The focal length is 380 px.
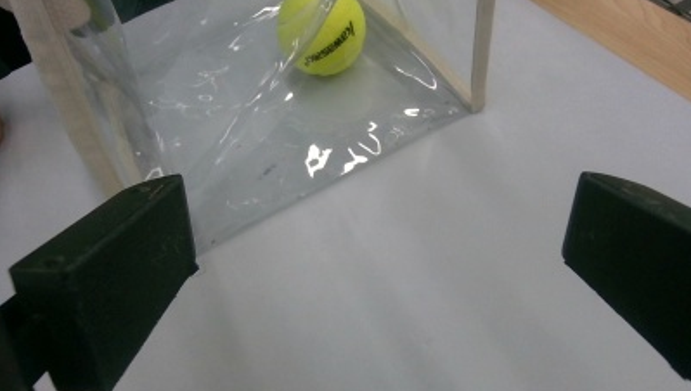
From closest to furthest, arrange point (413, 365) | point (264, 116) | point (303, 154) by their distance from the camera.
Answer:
point (413, 365) < point (303, 154) < point (264, 116)

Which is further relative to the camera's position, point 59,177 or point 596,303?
point 59,177

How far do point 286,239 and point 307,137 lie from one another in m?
0.082

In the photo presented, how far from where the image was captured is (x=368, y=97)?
29.7 cm

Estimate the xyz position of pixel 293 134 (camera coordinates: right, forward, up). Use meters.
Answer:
(-0.039, 0.288, 0.047)

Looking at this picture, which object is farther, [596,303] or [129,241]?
[596,303]

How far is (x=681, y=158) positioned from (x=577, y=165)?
0.212ft

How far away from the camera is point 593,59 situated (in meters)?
0.288

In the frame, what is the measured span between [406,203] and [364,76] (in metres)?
0.119

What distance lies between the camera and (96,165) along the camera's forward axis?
16.5 cm

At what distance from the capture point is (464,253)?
23.0cm

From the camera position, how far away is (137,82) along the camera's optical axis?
0.342m

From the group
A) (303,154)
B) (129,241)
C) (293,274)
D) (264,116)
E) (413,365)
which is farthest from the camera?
(264,116)

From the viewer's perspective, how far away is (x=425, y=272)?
8.96 inches

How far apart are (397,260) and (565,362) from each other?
0.340ft

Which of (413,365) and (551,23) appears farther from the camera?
(551,23)

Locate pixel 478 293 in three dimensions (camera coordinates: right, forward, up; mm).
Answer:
(78, 218, -57)

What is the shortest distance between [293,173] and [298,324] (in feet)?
0.343

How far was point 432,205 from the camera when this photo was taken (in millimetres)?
248

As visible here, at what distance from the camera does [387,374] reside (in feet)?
0.669

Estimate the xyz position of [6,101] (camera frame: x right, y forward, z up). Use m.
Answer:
(-0.311, 0.348, 0.087)

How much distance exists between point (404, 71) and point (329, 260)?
0.545 ft

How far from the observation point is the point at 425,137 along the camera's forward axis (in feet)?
0.898
